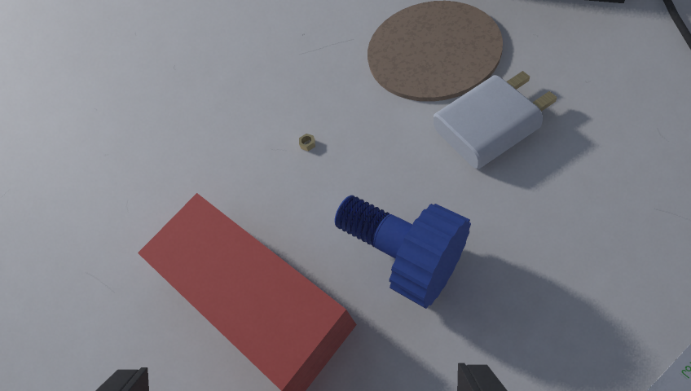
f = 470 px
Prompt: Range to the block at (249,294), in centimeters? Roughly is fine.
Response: 24

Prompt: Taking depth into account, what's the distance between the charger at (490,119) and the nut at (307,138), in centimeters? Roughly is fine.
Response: 12

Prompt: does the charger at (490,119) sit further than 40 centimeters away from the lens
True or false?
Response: false

